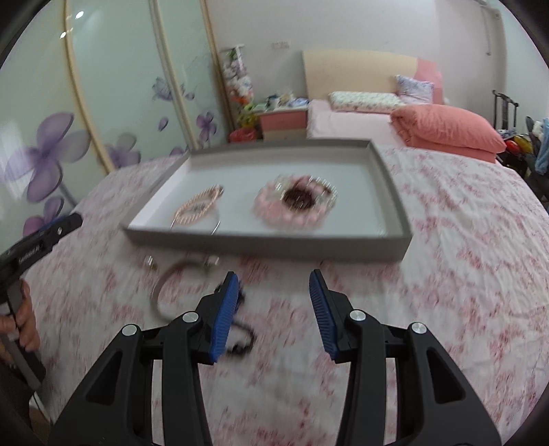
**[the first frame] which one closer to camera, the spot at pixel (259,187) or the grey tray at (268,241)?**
the grey tray at (268,241)

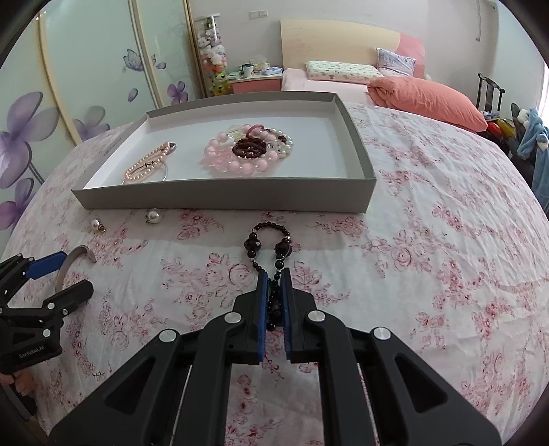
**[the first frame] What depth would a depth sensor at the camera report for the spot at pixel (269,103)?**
72.1 inches

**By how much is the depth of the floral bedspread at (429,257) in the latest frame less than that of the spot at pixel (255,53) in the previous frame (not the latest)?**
60.2 inches

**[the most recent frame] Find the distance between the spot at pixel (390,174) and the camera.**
7.4 inches

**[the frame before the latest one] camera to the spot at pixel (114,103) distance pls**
30.4 inches

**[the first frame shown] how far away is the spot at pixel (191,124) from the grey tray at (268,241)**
67.0 inches

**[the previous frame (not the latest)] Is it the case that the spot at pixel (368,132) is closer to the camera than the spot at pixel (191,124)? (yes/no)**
yes

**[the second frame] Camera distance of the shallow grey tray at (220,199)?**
6.3 inches

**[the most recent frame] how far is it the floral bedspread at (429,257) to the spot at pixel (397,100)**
41.6 inches

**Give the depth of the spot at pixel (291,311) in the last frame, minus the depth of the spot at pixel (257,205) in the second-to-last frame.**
-6.7 inches

